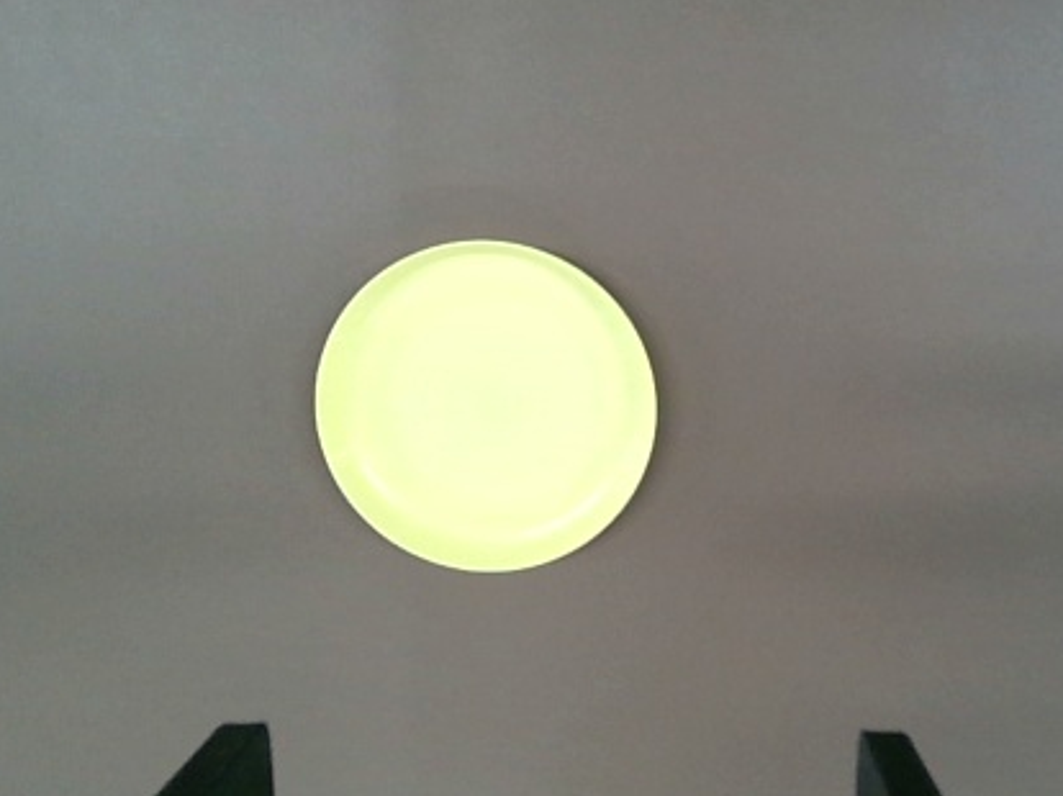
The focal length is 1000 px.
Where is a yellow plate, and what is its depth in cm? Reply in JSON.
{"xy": [486, 406], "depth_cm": 55.4}
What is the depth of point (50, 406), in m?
0.555
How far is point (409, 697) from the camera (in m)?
0.595
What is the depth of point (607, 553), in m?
0.577
